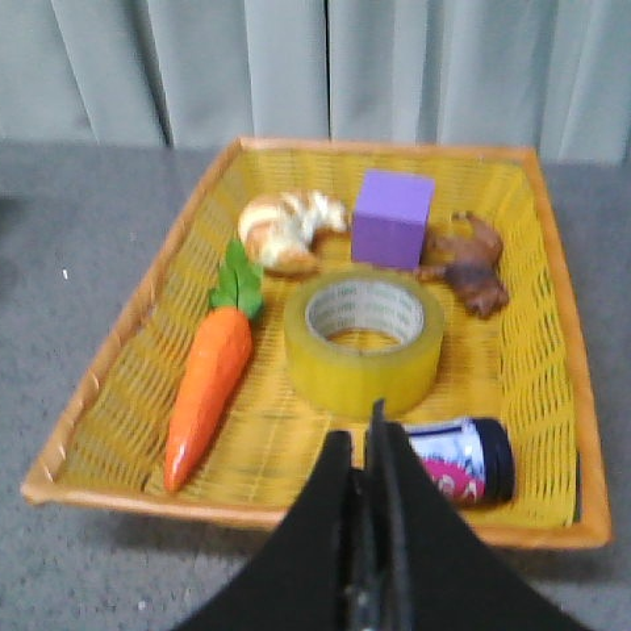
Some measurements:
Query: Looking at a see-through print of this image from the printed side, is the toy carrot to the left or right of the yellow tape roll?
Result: left
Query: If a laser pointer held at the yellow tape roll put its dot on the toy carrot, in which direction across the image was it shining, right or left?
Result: left
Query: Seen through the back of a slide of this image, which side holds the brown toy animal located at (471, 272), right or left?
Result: left
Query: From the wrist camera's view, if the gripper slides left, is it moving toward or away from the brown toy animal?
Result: away from
